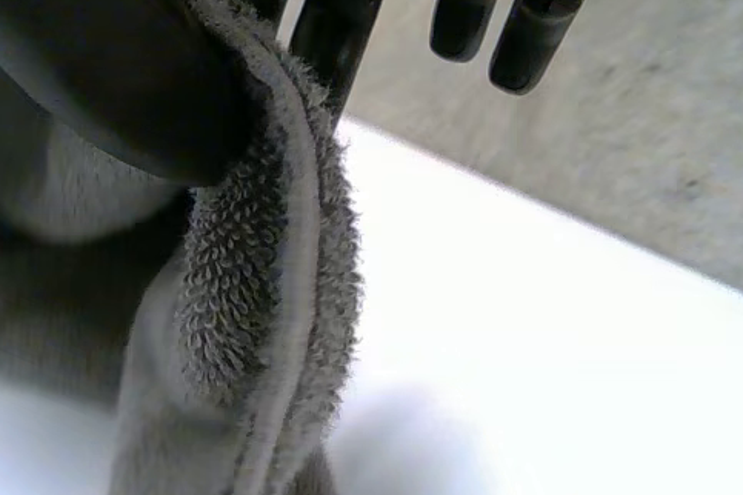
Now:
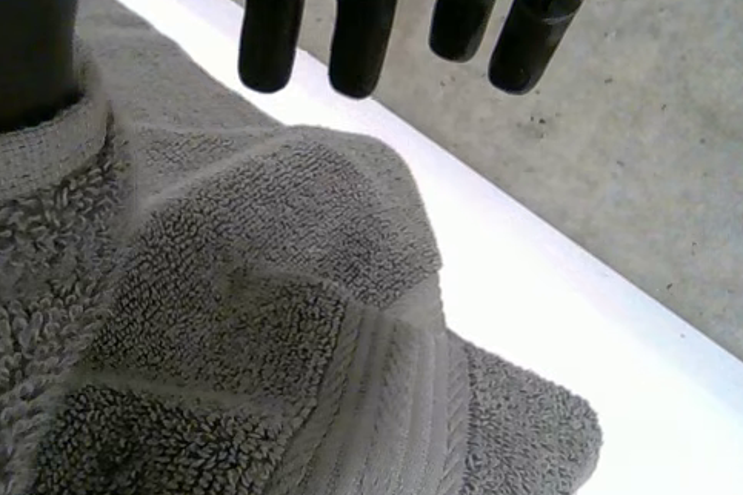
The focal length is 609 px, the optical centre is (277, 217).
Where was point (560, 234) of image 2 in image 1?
[741, 294]
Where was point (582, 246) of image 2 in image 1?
out of view
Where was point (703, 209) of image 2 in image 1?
out of view
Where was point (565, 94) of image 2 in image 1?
[710, 154]
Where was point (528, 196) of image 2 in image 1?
[694, 259]
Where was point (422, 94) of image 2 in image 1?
[557, 176]
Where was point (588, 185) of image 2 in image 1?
out of view
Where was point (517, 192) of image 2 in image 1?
[681, 257]
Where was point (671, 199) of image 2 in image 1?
out of view
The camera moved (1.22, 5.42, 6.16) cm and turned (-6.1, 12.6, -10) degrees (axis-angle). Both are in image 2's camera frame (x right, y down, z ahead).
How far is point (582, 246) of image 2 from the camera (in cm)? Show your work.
Same point in image 1: out of view, so can't triangulate
Estimated depth ~ 59.7 cm
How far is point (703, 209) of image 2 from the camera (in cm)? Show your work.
Same point in image 1: out of view, so can't triangulate
Estimated depth ~ 54.6 cm
